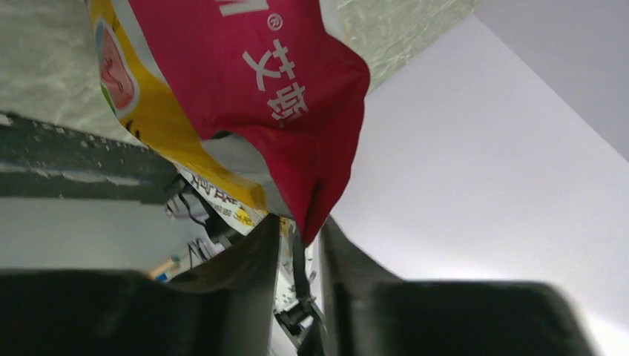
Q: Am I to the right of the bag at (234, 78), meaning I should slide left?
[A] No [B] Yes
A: B
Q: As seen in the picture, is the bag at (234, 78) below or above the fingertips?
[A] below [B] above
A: B
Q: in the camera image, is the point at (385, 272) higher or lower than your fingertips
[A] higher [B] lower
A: B
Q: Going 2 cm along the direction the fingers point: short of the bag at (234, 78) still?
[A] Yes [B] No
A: A
